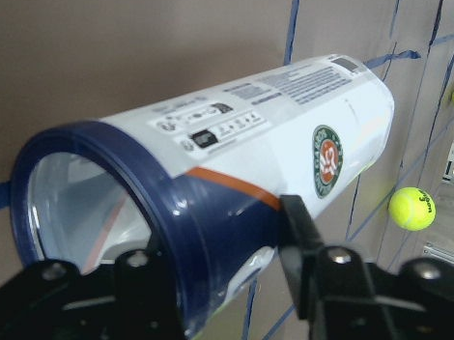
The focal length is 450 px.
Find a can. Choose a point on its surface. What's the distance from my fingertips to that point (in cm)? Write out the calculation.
Where the fingertips would meet: pixel (231, 217), depth ≈ 15.9 cm
Can: pixel (189, 171), depth ≈ 13.3 cm
Ahead = object depth - fingertip depth = 13.3 - 15.9 = -2.6 cm
Right of the fingertips ≈ -1.4 cm
Down from the fingertips ≈ -2.0 cm
Distance = sqrt(ahead^2 + right^2 + down^2) = sqrt((-2.6)^2 + (-1.4)^2 + (-2.0)^2) = 3.6 cm
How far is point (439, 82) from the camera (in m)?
0.832
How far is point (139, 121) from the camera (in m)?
0.146
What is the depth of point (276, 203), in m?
0.154
